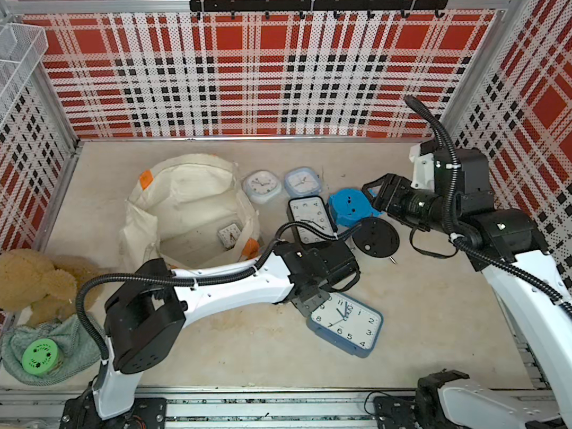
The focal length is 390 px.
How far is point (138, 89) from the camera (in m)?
1.131
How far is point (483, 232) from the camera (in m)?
0.476
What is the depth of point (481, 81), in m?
1.056
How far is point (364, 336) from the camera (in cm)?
82.5
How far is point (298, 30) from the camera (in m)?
0.997
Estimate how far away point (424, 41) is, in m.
1.014
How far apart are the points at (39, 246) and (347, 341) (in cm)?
81.4
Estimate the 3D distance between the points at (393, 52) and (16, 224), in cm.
108.3
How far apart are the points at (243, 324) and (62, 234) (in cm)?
53.4
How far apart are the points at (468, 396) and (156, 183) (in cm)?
68.7
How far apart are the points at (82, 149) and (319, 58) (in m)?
0.771
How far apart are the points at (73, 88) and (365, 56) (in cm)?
82.9
